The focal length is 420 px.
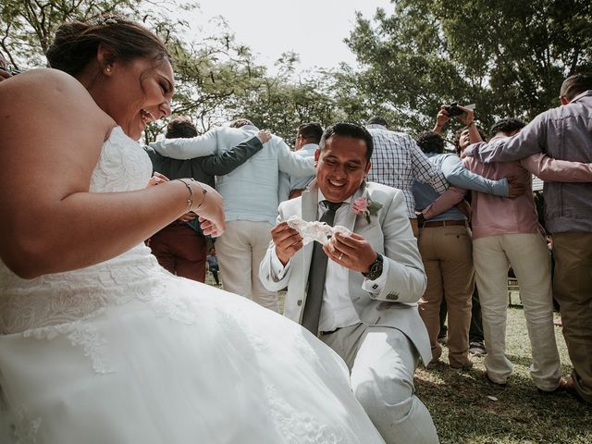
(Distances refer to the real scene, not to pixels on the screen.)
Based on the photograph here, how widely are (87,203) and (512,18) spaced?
1829 centimetres

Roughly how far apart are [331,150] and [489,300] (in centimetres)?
264

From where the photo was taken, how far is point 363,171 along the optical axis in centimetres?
290

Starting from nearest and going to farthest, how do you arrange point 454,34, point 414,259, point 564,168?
point 414,259 < point 564,168 < point 454,34

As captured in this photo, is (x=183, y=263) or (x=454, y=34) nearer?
(x=183, y=263)

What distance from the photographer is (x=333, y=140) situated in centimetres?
287

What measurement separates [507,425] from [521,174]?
2.40 metres

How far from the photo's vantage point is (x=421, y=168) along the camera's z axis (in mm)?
4742

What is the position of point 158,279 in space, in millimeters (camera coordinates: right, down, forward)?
(-510, 215, 1546)

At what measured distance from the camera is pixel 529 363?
489 centimetres

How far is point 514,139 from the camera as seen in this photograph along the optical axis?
4.02 m

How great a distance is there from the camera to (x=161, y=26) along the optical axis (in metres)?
11.4

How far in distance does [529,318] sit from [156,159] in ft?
14.0

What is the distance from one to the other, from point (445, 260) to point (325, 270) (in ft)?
8.19

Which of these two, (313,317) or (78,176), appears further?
(313,317)

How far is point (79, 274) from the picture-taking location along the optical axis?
1.33 m

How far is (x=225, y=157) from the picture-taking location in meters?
4.58

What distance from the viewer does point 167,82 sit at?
1771 mm

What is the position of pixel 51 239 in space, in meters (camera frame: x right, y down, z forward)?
(-0.63, 0.04, 1.07)

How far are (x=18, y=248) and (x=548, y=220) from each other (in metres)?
4.16

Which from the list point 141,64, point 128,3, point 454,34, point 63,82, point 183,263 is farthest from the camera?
point 454,34

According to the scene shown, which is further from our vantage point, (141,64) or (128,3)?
(128,3)

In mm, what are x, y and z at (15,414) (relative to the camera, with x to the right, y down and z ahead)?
(-718, 493, 1063)
